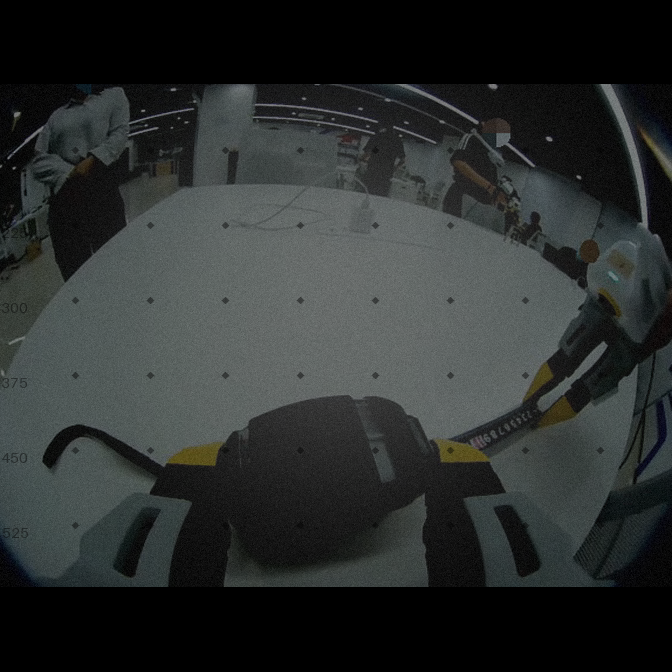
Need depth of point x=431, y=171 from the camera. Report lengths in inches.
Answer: 191
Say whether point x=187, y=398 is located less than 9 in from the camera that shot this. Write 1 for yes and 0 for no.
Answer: 1
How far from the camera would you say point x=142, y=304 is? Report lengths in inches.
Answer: 8
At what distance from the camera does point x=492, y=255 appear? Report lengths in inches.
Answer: 25
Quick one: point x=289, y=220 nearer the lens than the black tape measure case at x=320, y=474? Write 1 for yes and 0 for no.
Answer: 0
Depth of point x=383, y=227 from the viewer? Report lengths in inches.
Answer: 21
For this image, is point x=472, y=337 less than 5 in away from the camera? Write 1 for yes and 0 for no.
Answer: 0
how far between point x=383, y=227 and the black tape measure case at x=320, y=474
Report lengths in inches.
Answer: 23
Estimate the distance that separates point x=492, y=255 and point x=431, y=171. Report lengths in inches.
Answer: 237
